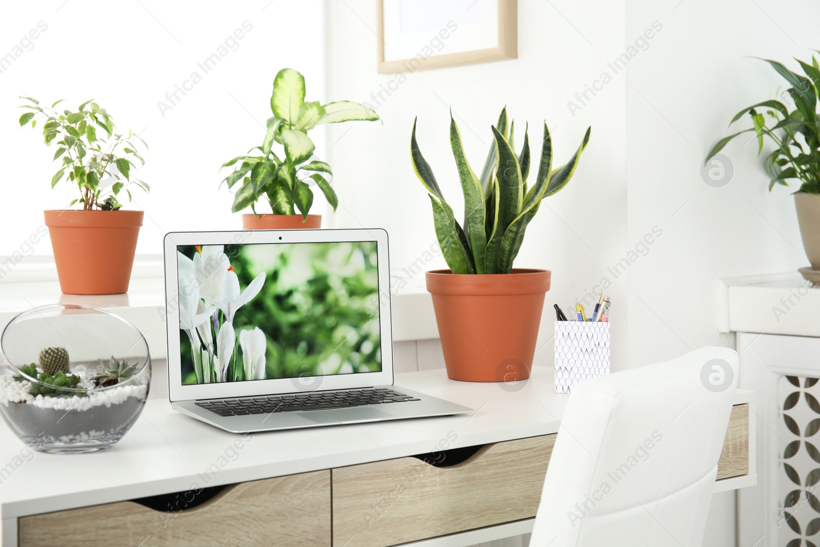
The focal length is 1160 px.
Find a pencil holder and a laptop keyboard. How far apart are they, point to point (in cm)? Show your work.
Pencil holder: at (580, 352), depth ≈ 167.5 cm
Laptop keyboard: at (304, 402), depth ≈ 155.2 cm
Offset across the image ≈ 39.0 cm
Depth offset = 167.5 - 155.2 = 12.3 cm
Distance = √(offset across the image² + depth offset²) = √(39.0² + 12.3²) = 40.9 cm
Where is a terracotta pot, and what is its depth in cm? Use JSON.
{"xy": [489, 321], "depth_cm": 173.5}
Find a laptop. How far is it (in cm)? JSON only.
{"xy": [285, 329], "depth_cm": 159.8}
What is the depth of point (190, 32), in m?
2.146
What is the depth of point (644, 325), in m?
1.809
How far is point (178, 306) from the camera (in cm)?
154.3
